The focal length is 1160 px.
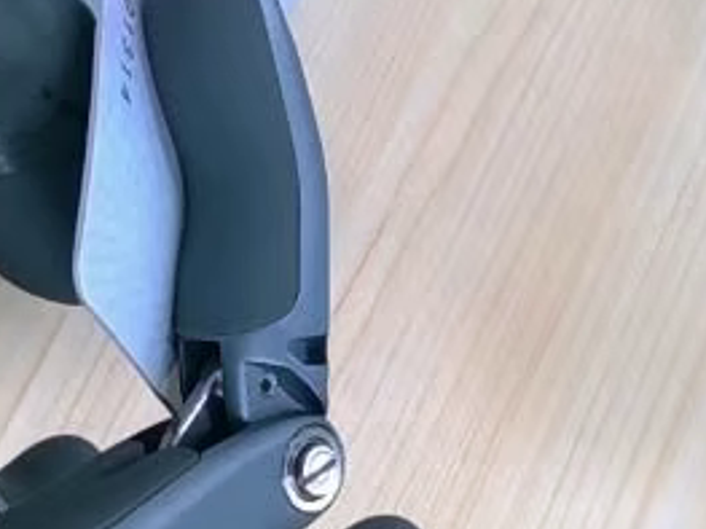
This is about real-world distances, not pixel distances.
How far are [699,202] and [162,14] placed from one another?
0.262m

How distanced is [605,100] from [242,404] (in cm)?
22.2

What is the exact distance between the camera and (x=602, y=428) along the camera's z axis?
1.100 feet

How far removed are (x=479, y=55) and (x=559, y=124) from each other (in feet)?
0.117

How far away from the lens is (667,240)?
0.349 m

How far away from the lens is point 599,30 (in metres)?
0.322

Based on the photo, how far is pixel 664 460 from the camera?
0.357 metres

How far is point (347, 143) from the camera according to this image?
0.263m

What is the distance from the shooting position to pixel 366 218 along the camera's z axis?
0.269 metres

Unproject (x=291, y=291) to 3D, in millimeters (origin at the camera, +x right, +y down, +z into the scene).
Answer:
(-7, 3, 127)

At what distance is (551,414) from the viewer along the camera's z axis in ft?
1.048

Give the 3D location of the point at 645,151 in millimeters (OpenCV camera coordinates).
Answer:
(81, -32, 339)

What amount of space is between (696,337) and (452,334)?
0.106m

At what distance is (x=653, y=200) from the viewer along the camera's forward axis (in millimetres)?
344

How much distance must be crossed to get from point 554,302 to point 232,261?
20.0 centimetres

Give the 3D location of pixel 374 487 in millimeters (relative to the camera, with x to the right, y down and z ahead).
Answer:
(4, 53, 277)

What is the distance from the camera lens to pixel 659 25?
0.340 metres
